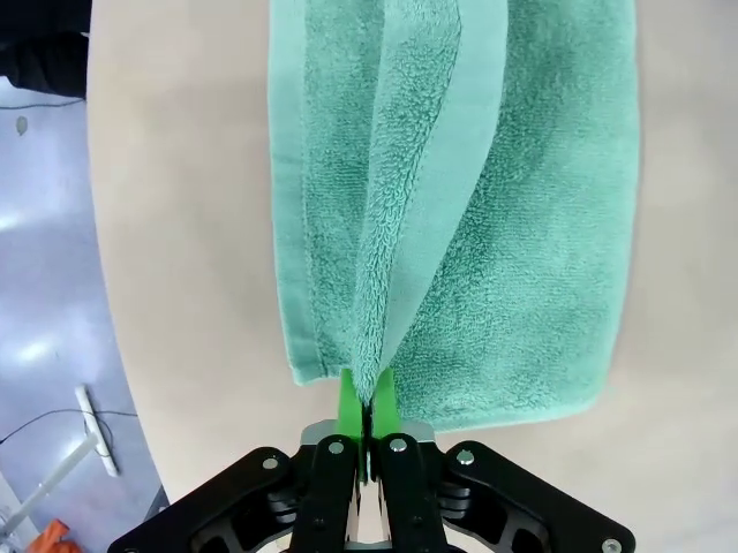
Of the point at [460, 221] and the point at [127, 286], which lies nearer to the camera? The point at [460, 221].
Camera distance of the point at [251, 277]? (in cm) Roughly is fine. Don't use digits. Twenty-one centimetres.
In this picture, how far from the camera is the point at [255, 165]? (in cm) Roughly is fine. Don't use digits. Nineteen centimetres.
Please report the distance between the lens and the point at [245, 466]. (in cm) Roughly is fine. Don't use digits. Ten centimetres.
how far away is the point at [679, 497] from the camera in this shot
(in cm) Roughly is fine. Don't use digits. Twenty-two centimetres.
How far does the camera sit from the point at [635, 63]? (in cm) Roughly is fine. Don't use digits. Fifteen centimetres.
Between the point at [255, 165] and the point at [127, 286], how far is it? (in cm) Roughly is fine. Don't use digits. Eleven centimetres.
